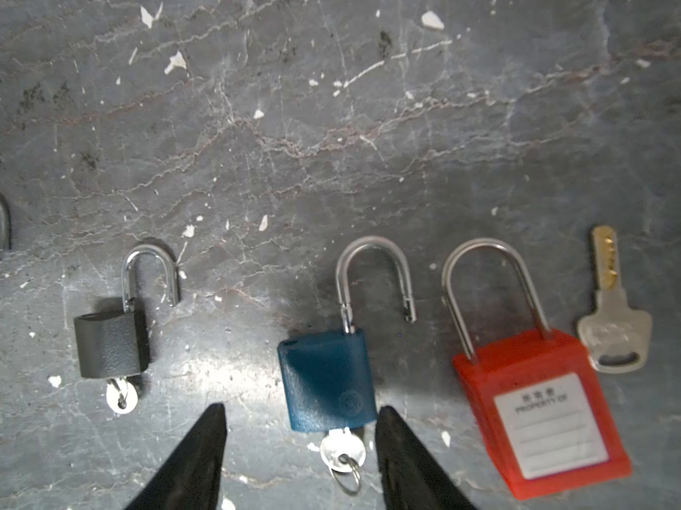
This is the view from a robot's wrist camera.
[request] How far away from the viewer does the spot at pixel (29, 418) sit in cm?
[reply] approximately 13.9 centimetres
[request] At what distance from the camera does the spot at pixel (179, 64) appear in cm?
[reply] approximately 12.3 centimetres
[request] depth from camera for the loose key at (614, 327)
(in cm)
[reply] approximately 12.4 centimetres
